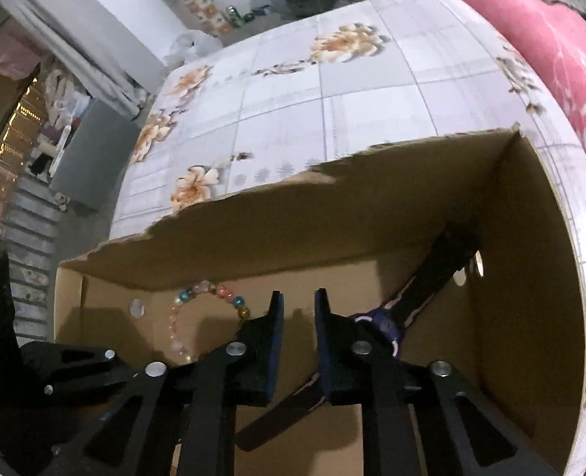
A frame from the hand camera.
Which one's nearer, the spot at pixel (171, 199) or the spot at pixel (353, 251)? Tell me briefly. It's the spot at pixel (353, 251).
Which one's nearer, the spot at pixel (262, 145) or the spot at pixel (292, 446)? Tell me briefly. It's the spot at pixel (292, 446).
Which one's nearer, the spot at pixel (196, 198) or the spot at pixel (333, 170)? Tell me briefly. It's the spot at pixel (333, 170).
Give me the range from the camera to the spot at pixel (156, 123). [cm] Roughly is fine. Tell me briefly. The camera is 35 cm from the spot at pixel (156, 123).
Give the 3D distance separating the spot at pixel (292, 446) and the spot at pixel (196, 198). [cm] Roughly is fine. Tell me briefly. They're about 25 cm apart.
